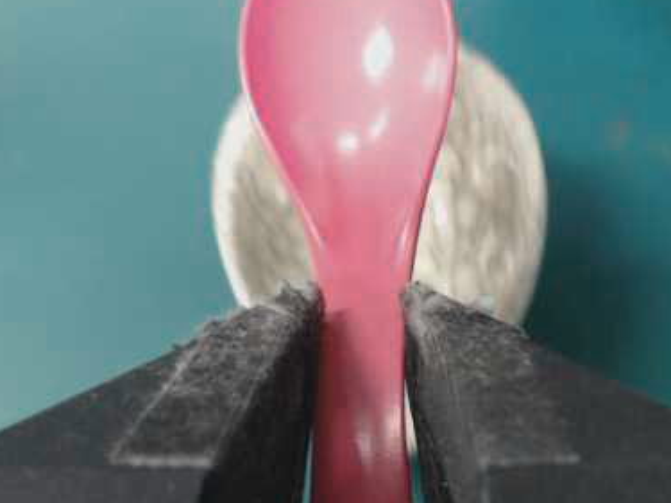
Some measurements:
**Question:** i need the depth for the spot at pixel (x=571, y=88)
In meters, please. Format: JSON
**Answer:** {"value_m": 0.260}

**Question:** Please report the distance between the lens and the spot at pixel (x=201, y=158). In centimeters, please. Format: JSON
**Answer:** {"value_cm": 26.1}

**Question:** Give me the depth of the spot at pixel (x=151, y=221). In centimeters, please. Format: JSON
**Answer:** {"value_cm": 25.3}

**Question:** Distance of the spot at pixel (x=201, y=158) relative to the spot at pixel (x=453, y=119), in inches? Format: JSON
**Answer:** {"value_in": 2.5}

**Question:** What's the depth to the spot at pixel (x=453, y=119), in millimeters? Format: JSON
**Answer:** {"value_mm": 227}

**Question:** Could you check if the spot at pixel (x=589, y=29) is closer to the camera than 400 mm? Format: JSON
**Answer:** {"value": true}

